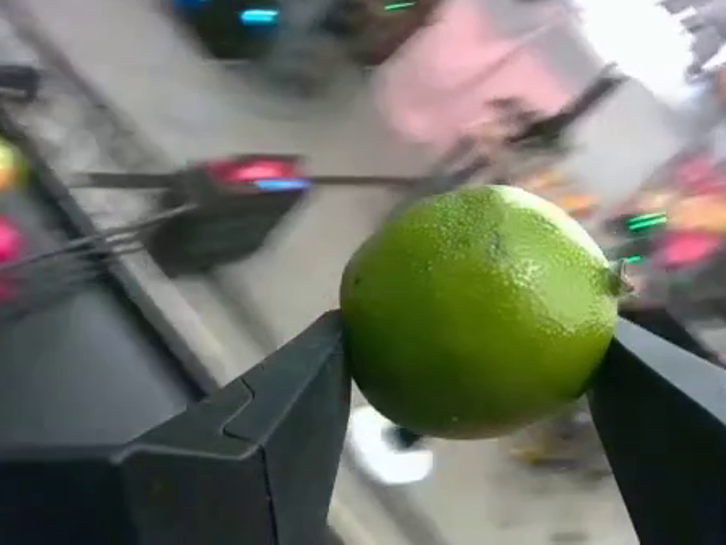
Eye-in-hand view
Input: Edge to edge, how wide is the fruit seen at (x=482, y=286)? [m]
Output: About 0.049 meters.
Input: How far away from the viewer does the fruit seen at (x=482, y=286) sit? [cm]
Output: About 8.4 centimeters.
